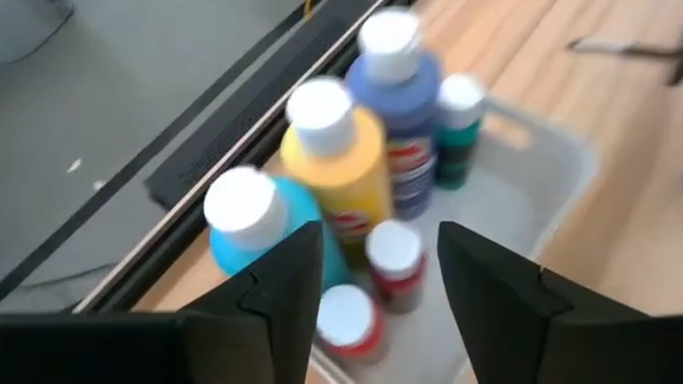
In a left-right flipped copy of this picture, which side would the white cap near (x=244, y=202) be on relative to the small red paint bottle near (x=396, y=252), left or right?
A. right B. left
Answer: A. right
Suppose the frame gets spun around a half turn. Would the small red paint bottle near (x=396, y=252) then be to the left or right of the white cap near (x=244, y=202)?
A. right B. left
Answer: B. left
